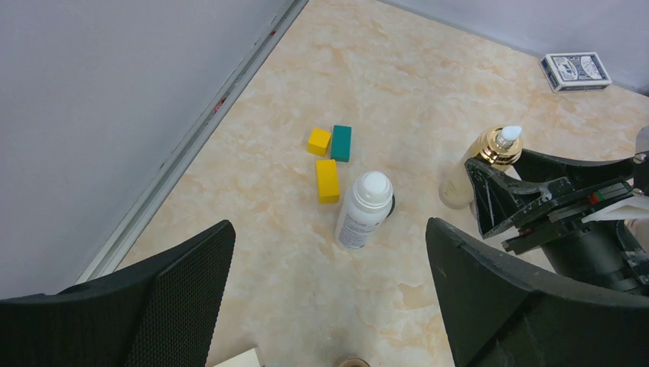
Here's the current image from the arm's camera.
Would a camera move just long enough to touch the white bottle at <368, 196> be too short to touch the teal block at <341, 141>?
Yes.
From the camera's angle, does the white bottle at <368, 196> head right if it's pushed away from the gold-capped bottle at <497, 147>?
No.
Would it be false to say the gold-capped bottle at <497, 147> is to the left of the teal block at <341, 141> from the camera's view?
Yes.
